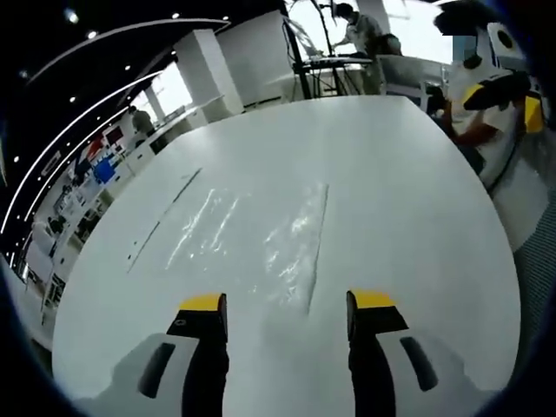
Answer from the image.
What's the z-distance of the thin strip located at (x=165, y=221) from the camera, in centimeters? 30.6 cm
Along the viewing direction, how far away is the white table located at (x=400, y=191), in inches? 8.0 in
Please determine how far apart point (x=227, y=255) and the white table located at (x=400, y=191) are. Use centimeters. 23.2 cm
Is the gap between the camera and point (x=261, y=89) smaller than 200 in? Yes
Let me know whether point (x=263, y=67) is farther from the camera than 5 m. No
